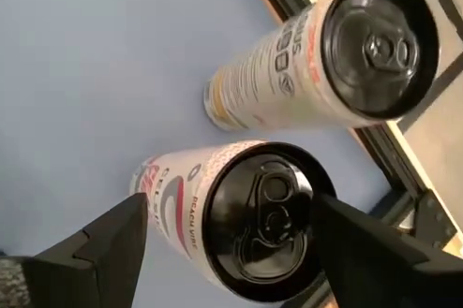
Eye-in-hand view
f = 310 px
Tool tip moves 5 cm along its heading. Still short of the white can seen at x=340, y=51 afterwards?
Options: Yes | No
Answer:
No
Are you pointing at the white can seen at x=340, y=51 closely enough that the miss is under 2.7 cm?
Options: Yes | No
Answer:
No
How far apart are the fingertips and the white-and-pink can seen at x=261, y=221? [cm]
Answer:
1.5 cm.
